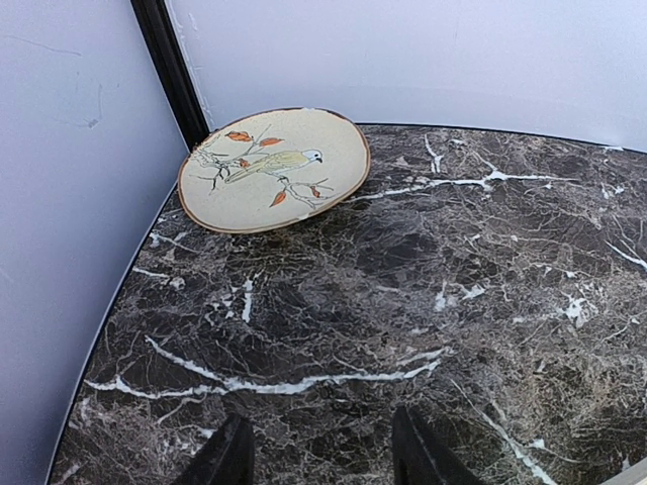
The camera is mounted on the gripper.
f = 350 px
How far off is the point at (x=130, y=335) from whoever took this picture?
26.0 cm.

How far off is the point at (x=414, y=158) from whoever took this picture?
35.3 cm.

How far off is the point at (x=450, y=248) from whoever took this picture?
27.5 cm.

How far off is the point at (x=174, y=370) from whoever took this picture?
23.6 cm.

